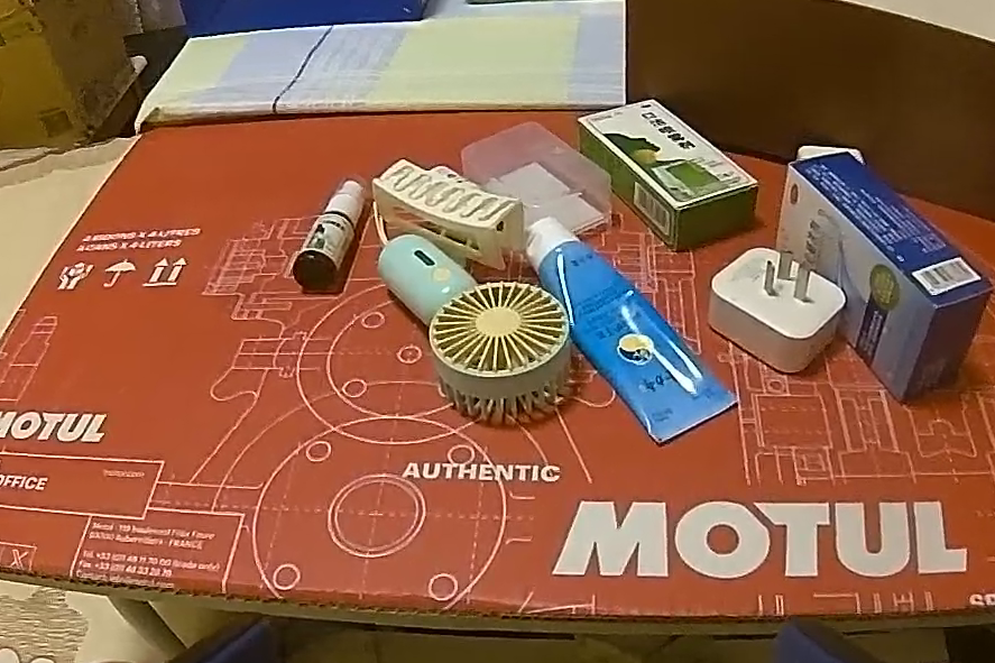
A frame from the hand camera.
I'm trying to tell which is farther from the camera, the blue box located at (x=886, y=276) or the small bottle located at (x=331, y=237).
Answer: small bottle
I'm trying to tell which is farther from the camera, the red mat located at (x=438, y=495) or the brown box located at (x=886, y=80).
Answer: brown box
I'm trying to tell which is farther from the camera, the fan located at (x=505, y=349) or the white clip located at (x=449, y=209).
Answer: white clip
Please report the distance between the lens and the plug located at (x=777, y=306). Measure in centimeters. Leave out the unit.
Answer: 38.1
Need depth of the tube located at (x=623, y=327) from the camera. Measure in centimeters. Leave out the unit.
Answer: 40.2
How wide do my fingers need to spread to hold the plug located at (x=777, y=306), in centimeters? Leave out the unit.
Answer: 6.5
